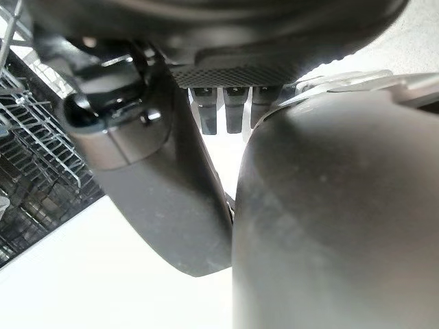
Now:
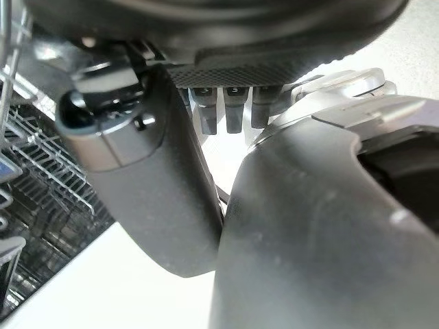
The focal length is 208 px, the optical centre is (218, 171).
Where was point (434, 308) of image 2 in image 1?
out of view
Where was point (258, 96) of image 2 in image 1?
on the gripper
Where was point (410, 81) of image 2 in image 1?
hidden
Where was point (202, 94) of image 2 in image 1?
on the gripper
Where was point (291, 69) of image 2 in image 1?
on the gripper
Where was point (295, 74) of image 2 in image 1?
on the gripper
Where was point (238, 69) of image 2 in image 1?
on the gripper
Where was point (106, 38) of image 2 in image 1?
on the gripper
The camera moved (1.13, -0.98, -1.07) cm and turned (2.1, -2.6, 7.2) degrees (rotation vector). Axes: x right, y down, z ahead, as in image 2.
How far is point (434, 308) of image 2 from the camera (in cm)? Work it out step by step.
Match in image 1: out of view, so can't triangulate
Depth ~ 3.4 cm
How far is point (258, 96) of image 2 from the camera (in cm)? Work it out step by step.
Match in image 1: it moves with the camera, so can't triangulate
Depth ~ 13.2 cm
